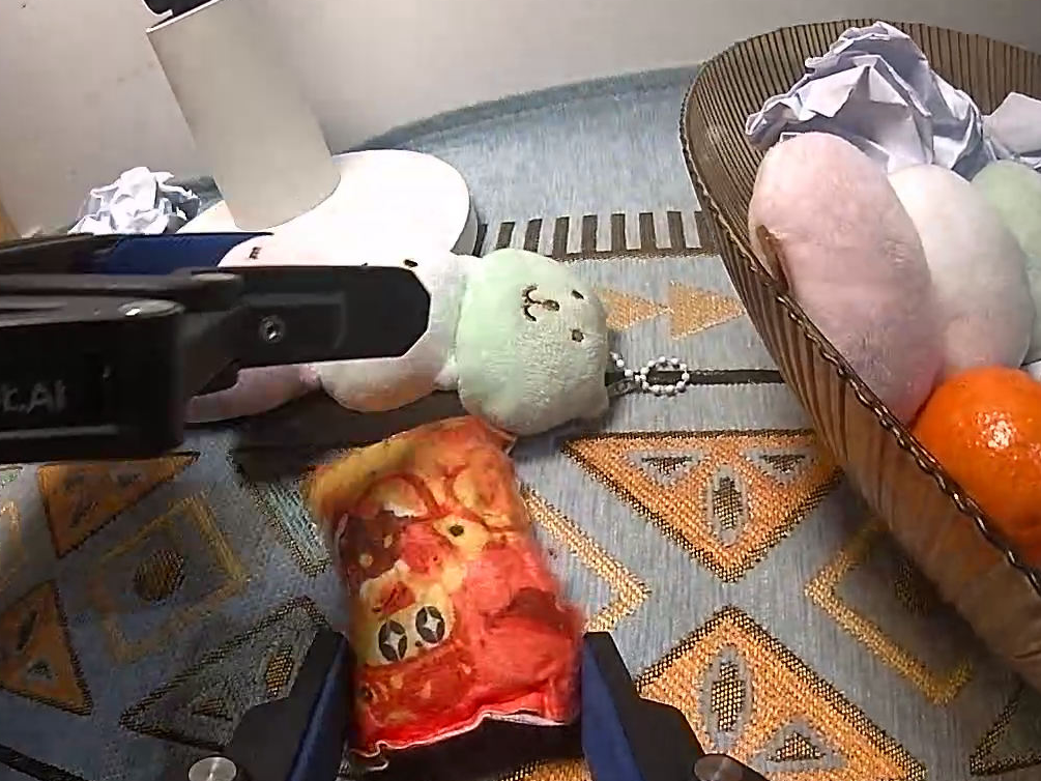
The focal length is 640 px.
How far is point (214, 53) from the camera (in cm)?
18.0
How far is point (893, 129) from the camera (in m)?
0.10
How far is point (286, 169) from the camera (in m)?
0.23
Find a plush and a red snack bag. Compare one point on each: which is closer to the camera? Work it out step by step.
Plush: pixel (825, 212), depth ≈ 7.8 cm
Red snack bag: pixel (462, 624), depth ≈ 11.4 cm
Compare the depths: 7.8 < 11.4
Answer: plush
